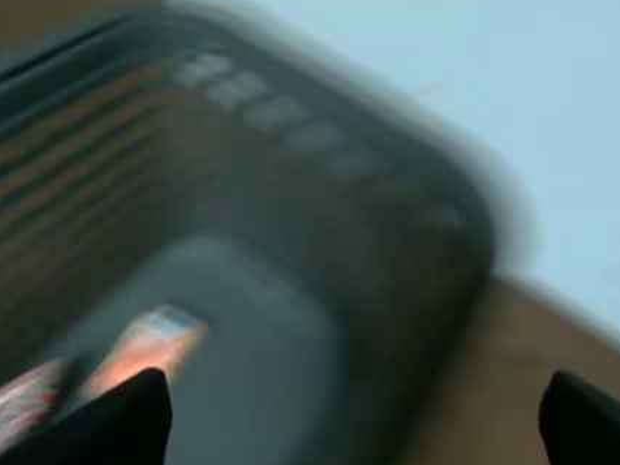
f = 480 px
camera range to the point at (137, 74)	35.6 centimeters
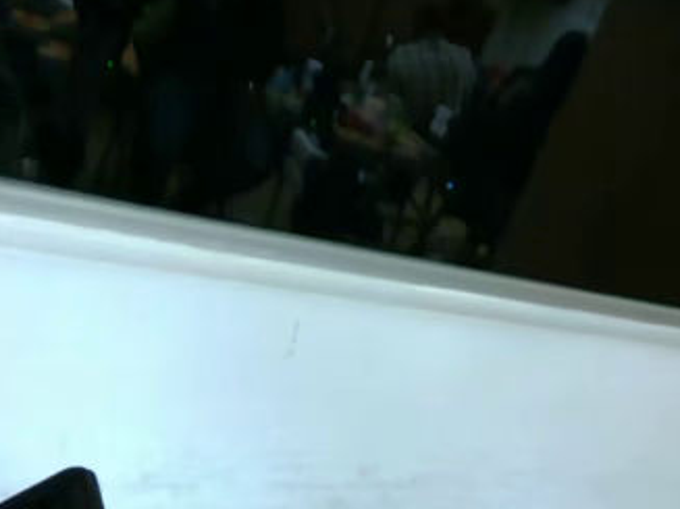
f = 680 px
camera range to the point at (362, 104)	54.6 centimeters
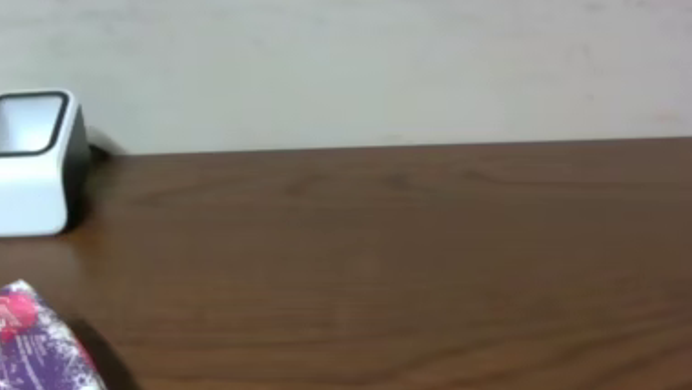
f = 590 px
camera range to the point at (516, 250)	43.1 centimeters
